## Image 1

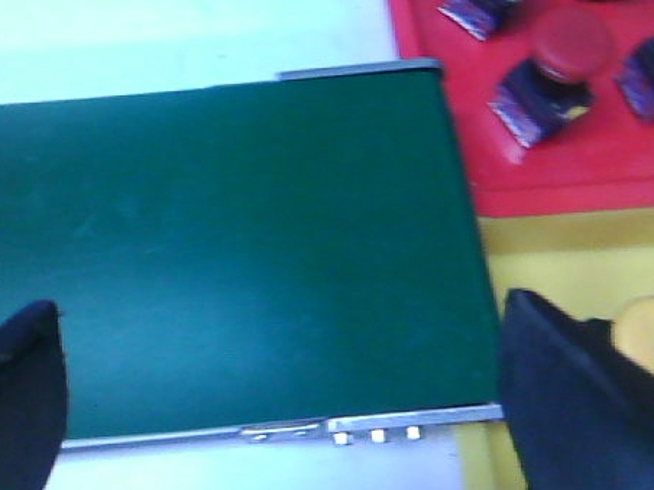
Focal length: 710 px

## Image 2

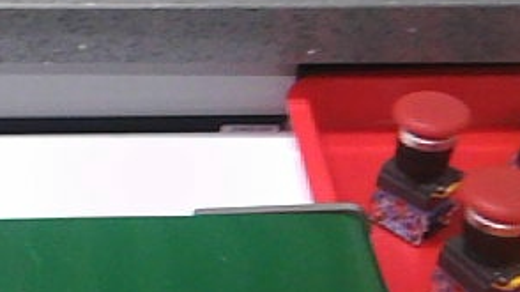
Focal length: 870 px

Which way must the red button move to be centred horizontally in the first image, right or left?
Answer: left
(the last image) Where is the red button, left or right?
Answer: right
